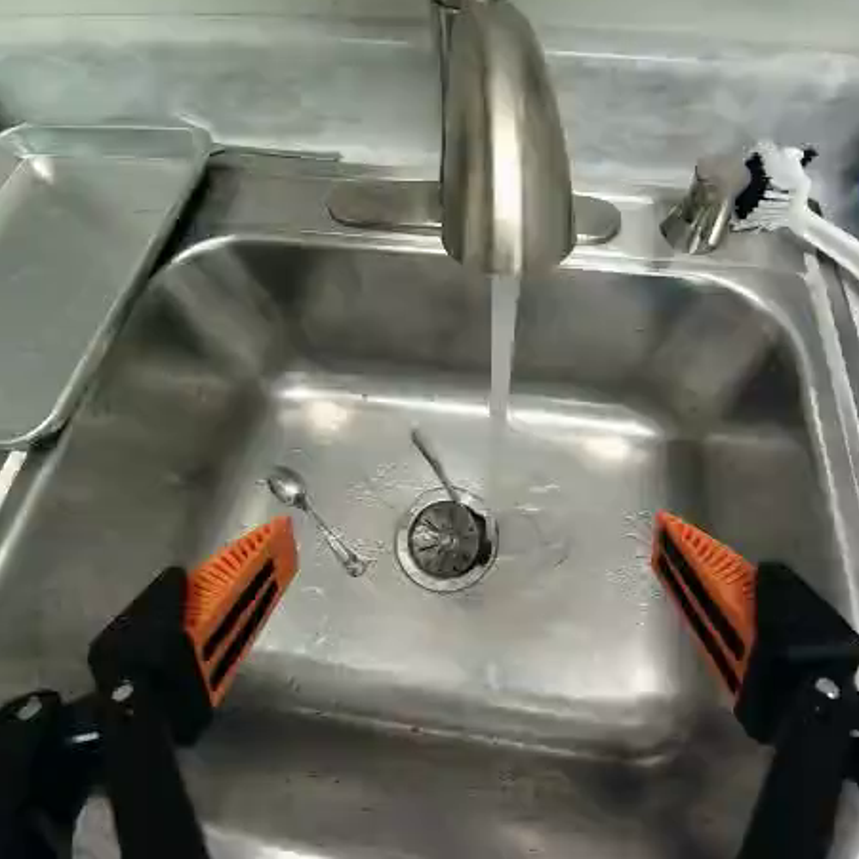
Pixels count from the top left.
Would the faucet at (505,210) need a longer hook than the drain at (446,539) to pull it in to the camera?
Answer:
no
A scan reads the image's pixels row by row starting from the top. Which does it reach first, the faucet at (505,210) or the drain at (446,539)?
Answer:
the faucet
